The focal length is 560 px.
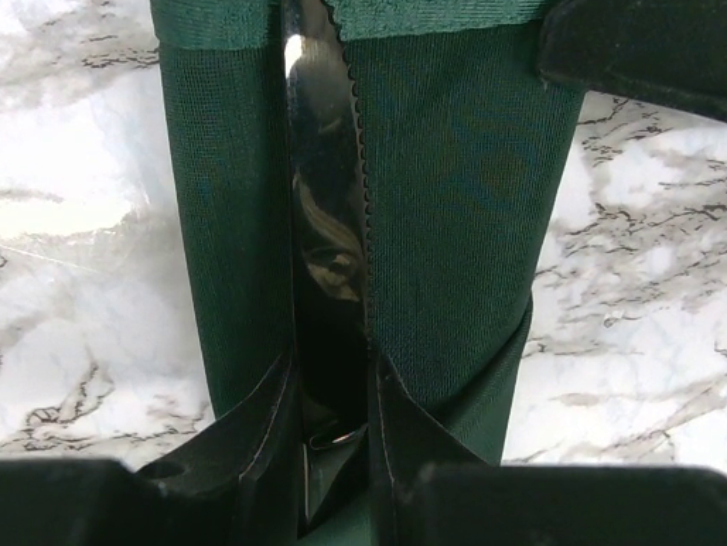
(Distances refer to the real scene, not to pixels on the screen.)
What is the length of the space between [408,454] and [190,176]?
2.84 inches

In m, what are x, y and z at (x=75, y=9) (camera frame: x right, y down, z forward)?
(-0.058, -0.053, 0.113)

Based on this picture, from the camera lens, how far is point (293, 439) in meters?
0.094

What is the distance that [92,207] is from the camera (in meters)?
0.130

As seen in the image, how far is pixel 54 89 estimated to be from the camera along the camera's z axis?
118mm

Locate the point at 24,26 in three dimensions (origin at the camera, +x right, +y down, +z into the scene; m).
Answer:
(-0.068, -0.050, 0.112)

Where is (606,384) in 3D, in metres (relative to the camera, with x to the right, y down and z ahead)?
(0.086, 0.039, 0.193)

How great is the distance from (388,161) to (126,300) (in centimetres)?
7.6

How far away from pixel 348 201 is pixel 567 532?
8.9cm

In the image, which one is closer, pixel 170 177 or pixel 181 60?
pixel 181 60

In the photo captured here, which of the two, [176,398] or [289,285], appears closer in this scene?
[289,285]

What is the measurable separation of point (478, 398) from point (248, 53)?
11.0 centimetres

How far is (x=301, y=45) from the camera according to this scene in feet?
0.344

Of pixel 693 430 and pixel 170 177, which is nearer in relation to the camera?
pixel 170 177

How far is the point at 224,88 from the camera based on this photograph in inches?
4.19

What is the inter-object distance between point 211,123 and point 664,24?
8.2 centimetres

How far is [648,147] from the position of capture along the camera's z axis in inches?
6.13

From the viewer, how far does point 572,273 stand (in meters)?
0.169

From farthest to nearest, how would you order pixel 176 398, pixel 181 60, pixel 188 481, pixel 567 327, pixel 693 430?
pixel 693 430, pixel 567 327, pixel 176 398, pixel 181 60, pixel 188 481

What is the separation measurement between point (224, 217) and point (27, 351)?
0.070 meters

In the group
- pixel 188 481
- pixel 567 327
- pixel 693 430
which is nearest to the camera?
pixel 188 481

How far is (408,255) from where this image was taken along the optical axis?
13.5 centimetres

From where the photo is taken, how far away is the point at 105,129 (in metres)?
0.124
